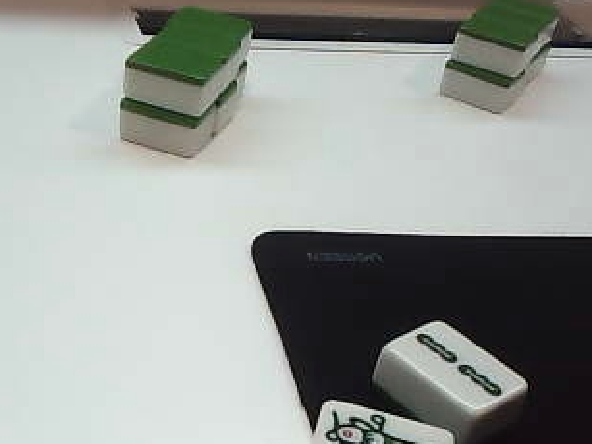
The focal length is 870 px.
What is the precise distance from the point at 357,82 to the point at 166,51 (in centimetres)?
17.1

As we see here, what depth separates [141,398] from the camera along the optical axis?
0.998ft

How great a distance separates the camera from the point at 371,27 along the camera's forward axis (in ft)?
2.316

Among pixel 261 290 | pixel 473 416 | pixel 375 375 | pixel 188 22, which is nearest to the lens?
pixel 473 416

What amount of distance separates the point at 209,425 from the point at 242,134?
244 mm

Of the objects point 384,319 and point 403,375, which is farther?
point 384,319

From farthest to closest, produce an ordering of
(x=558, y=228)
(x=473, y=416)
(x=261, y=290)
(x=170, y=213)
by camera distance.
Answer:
(x=558, y=228) > (x=170, y=213) > (x=261, y=290) > (x=473, y=416)

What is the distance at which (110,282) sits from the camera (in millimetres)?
363

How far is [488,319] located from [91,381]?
0.568ft

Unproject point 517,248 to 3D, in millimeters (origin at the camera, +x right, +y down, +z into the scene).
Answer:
(108, 13, 442)

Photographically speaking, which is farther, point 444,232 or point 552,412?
point 444,232

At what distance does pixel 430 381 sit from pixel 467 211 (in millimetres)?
183

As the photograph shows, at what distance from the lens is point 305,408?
0.313 m

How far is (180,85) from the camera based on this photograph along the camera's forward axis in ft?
1.496

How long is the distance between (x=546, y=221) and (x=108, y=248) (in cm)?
23.2

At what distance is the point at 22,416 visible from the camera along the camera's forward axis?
0.286m

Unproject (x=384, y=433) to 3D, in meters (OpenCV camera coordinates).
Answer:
(0.028, 0.067, 0.275)

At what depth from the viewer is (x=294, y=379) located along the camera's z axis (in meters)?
0.326

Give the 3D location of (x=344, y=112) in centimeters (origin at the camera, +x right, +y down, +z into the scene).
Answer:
(2.9, -6.7, 55.9)

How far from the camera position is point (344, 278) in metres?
0.391

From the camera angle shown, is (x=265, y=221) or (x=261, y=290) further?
(x=265, y=221)

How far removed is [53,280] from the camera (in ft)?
1.172

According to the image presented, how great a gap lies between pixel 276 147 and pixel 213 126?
38 mm
